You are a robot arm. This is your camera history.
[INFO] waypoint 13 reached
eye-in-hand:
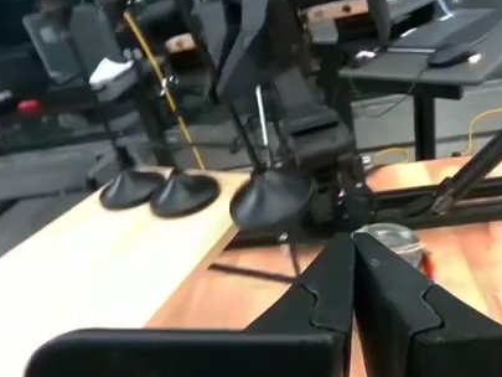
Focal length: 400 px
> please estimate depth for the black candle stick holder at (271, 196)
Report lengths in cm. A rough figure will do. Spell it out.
Thirty-one centimetres
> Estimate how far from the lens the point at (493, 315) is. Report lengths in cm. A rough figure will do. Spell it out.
Thirty-six centimetres
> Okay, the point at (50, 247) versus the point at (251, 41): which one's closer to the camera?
The point at (251, 41)
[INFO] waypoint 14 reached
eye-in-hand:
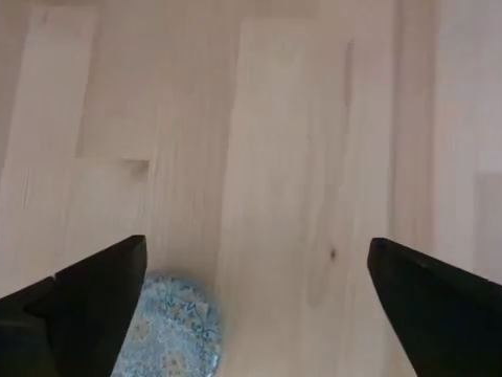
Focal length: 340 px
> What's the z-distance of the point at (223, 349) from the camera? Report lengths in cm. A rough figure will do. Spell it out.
Nineteen centimetres
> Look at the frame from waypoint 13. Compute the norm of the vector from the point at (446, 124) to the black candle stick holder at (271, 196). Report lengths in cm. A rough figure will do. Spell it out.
Two hundred fifty-seven centimetres
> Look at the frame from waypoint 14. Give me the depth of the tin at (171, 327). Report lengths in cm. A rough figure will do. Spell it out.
Fifteen centimetres
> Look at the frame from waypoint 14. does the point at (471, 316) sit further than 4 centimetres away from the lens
Yes
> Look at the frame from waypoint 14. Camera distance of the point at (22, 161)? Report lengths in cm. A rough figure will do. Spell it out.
Twenty centimetres
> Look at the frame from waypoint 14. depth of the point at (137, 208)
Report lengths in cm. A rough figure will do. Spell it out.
Twenty centimetres
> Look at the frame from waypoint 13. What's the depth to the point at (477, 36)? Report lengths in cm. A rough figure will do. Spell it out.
Ninety centimetres
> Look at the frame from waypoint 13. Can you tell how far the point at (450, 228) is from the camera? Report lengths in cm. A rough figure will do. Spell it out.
Forty-eight centimetres
